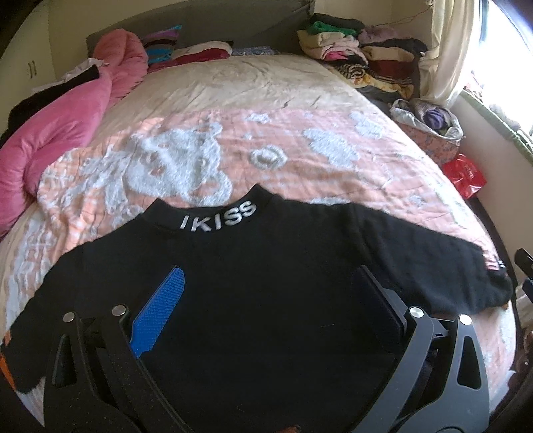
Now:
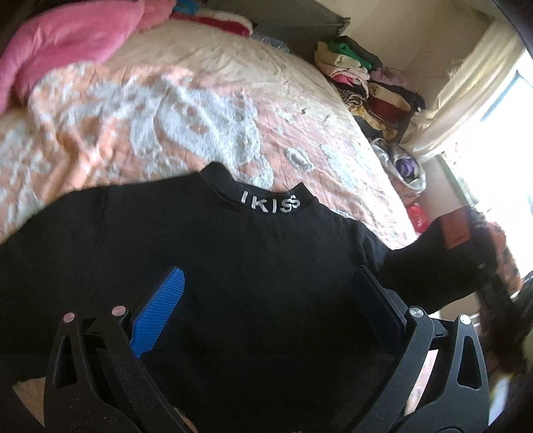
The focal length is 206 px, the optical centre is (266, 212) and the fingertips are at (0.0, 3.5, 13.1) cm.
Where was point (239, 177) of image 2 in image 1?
[191, 202]
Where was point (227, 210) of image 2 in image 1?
[167, 240]
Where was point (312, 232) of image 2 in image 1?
[272, 238]
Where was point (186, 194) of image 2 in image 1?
[132, 236]
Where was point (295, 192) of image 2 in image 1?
[250, 197]
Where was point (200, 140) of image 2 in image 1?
[157, 181]
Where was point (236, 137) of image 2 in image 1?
[194, 164]
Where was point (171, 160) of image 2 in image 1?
[131, 208]
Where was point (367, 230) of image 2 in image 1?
[368, 211]
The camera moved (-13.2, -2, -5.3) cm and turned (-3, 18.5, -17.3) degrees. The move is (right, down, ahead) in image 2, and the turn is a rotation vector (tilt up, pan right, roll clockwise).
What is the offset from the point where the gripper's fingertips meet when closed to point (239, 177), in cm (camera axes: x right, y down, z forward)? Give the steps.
Match in image 1: (191, 202)
Lens distortion: small
Without the rotation = (191, 202) rotated by (3, -18.5, 17.3) degrees = (112, 150)
Shift in x = 112 − 239 = -127 px
Pixels from centre = 112 − 266 = -154 px
Depth = (focal length × move right − pixels from centre × move ahead) / shift = (206 × (-13.2) − (-154) × (-5.3)) / (-127) = (-2719.2 − 816.2) / (-127) = -3535.4 / (-127) = 27.8 cm
Right of the camera = (x − centre x) × depth / focal length = (239 − 266) × 27.8 / 206 = -3.6 cm
Down from the camera = (y − centre y) × depth / focal length = (177 − 212) × 27.8 / 206 = -4.7 cm
Offset = (right, down, depth) − fingertips = (-3.6, -4.7, 27.8) − (0.0, 3.5, 13.1) = (-3.6, -8.2, 14.7) cm
Is that point where the fingertips would close? no
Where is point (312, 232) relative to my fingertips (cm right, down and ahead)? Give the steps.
Match in image 1: (272, 238)
Lens distortion: small
Without the rotation = (272, 238) rotated by (3, -18.5, 17.3) degrees = (198, 218)
Shift in x = 198 − 312 = -114 px
Pixels from centre = 198 − 266 = -68 px
Depth = (focal length × move right − pixels from centre × move ahead) / shift = (206 × (-13.2) − (-68) × (-5.3)) / (-114) = (-2719.2 − 360.4) / (-114) = -3079.6 / (-114) = 27.0 cm
Right of the camera ≈ 6.2 cm
Down from the camera ≈ 2.7 cm
Offset = (right, down, depth) − fingertips = (6.2, 2.7, 27.0) − (0.0, 3.5, 13.1) = (6.2, -0.8, 13.9) cm
Is that point where the fingertips would close? no
